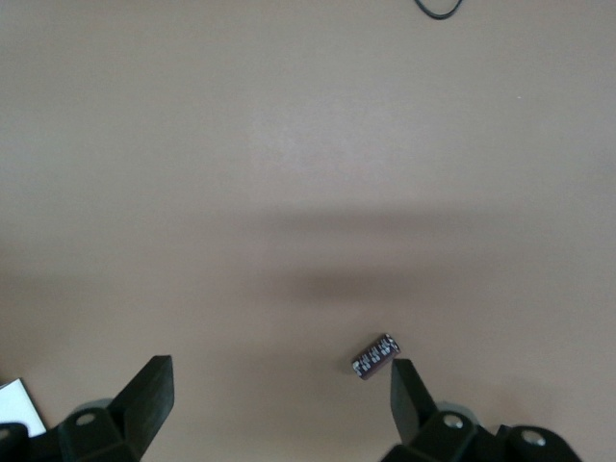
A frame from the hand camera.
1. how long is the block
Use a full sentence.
At its longest, the block measures roughly 0.066 metres.
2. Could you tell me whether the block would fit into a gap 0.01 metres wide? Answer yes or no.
No
